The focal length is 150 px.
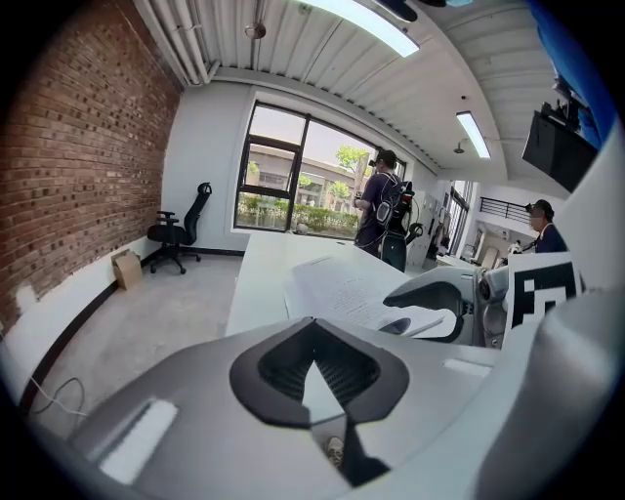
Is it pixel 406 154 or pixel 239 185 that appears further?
pixel 406 154

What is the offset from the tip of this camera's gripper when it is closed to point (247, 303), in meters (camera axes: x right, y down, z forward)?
(-0.118, 0.042, 0.123)

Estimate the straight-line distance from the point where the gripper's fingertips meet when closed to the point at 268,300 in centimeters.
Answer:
17.3

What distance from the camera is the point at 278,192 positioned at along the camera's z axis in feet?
7.960

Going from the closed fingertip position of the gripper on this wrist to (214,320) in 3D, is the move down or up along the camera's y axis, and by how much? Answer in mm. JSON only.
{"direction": "down", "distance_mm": 548}

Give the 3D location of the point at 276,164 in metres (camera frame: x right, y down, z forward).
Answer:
(-0.596, -1.428, 2.301)

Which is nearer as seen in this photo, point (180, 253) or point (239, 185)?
point (180, 253)

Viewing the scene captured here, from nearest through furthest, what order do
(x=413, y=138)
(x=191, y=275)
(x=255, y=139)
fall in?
(x=191, y=275) → (x=255, y=139) → (x=413, y=138)

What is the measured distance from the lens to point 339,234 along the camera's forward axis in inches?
125.29

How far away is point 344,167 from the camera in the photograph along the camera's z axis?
8.955ft

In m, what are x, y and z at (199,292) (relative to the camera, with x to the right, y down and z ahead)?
(-1.134, 0.455, 1.254)

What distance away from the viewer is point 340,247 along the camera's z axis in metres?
0.762

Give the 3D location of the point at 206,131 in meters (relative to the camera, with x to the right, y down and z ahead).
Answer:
(-1.493, -1.658, 1.501)

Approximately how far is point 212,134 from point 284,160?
1222 mm

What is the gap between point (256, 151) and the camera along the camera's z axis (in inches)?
83.45

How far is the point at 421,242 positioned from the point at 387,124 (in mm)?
2751

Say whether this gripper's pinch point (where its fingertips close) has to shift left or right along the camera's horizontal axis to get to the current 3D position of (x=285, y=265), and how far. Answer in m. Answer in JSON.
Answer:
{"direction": "left", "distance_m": 0.082}

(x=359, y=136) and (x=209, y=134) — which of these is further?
(x=359, y=136)

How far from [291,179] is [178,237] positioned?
1927 millimetres

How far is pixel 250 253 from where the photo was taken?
450 mm

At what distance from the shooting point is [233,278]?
5.411 ft

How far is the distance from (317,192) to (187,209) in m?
2.220

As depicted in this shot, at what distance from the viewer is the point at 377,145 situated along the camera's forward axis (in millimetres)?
2686

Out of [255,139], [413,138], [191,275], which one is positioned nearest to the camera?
[191,275]

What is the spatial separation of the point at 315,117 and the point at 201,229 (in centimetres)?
273.1

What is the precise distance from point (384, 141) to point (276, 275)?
3427 mm

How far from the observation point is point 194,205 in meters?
1.630
